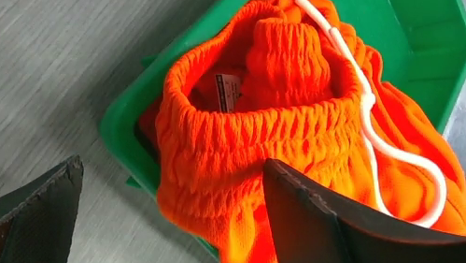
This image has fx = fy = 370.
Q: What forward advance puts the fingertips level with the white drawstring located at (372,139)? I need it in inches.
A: 2.0
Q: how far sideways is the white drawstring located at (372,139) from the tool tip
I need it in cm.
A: right 11.9
